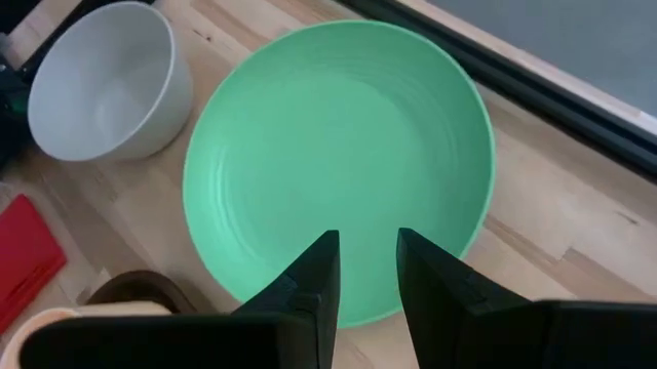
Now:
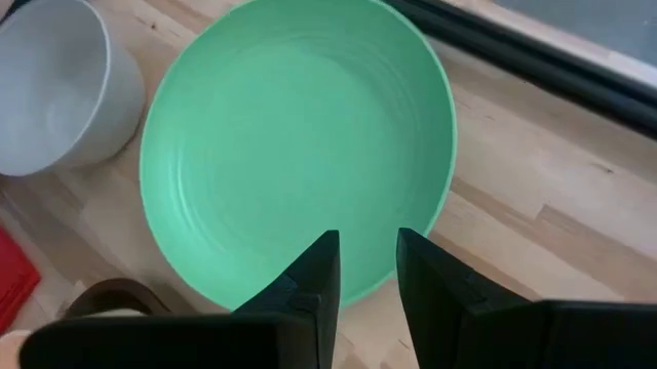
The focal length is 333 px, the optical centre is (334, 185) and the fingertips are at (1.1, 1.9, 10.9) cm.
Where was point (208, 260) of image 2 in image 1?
[238, 262]
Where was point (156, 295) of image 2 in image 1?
[181, 291]
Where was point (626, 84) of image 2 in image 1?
[652, 141]
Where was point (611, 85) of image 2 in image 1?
[639, 142]
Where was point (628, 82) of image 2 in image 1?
[653, 139]
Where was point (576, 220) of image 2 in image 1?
[599, 266]
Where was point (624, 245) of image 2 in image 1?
[644, 293]
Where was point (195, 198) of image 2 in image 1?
[231, 200]
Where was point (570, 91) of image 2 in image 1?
[600, 143]
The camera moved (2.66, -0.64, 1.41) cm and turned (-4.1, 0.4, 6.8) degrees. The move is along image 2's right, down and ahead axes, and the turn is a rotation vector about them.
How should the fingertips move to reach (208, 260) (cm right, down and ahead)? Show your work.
In image 1: (238, 262)
Lens distortion: small
Corrected for the turn = (238, 262) rotated by (4.1, -0.4, -6.8) degrees = (245, 248)
Shift in x = 245 - 208 = 37 px
Pixels from centre = 245 - 334 = -89 px
Depth = (focal length * move right - pixels from centre * move ahead) / shift = (333 * 2.66 - (-89) * 1.41) / 37 = (885.78 - (-125.49)) / 37 = 1011.27 / 37 = 27.3 cm
Right of the camera = (x - centre x) * depth / focal length = (208 - 334) * 27.3 / 333 = -10.3 cm
Down from the camera = (y - centre y) * depth / focal length = (260 - 185) * 27.3 / 333 = 6.1 cm
Offset = (right, down, depth) - fingertips = (-10.3, 6.1, 27.3) - (1.1, 1.9, 10.9) = (-11.4, 4.2, 16.4) cm
Between the fingers? no
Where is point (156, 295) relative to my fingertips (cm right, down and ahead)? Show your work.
In image 1: (181, 291)
Lens distortion: small
Corrected for the turn = (181, 291) rotated by (4.1, -0.4, -6.8) degrees = (194, 283)
Shift in x = 194 - 156 = 38 px
Pixels from centre = 194 - 334 = -140 px
Depth = (focal length * move right - pixels from centre * move ahead) / shift = (333 * 2.66 - (-140) * 1.41) / 38 = (885.78 - (-197.4)) / 38 = 1083.18 / 38 = 28.5 cm
Right of the camera ~ -15.4 cm
Down from the camera ~ 9.5 cm
Offset = (right, down, depth) - fingertips = (-15.4, 9.5, 28.5) - (1.1, 1.9, 10.9) = (-16.5, 7.6, 17.6) cm
Between the fingers? no
